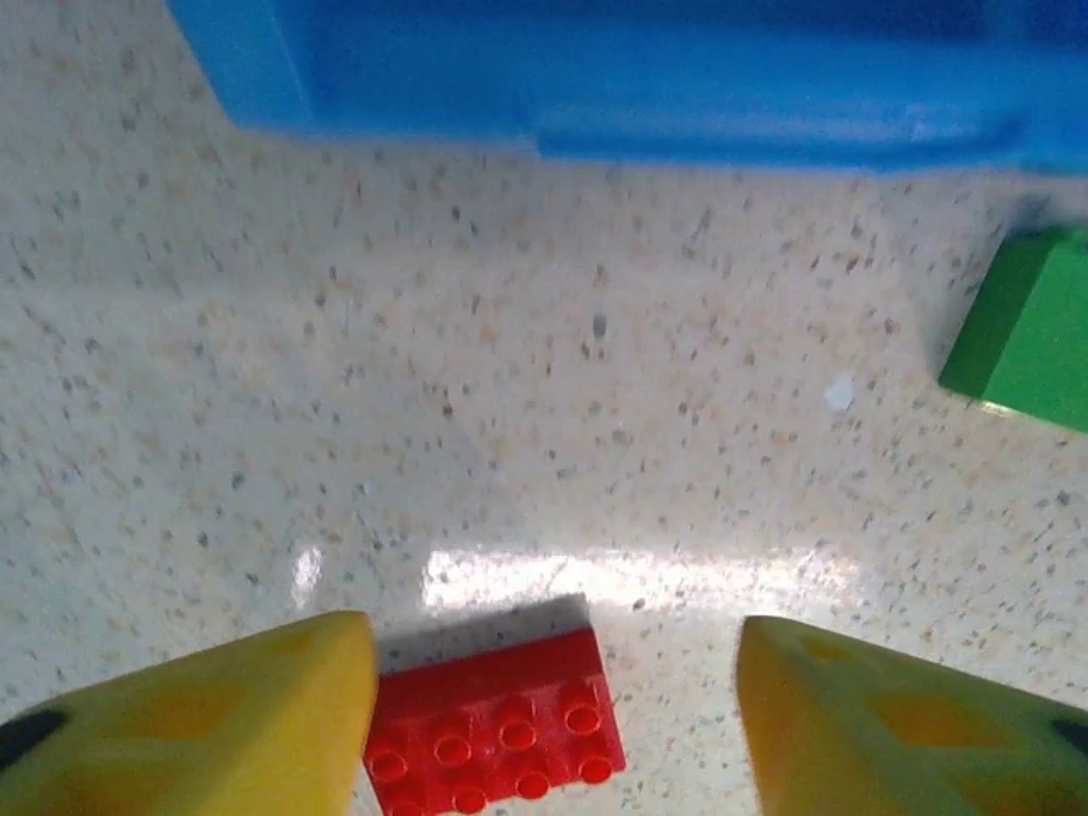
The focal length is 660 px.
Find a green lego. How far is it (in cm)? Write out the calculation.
Position in the image: (1029, 332)
Opposite edges: (1013, 235), (1013, 410)
Apparent size = 410 - 235 = 175 px
True size ≈ 4.1 cm
Depth = focal length · true size / apparent size = 660 · 4.1 / 175 = 15.5 cm
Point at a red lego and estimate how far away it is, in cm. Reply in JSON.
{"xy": [495, 733], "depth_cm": 16.0}
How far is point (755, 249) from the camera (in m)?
0.154
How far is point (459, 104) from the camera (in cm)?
9.0
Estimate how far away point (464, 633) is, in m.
0.176
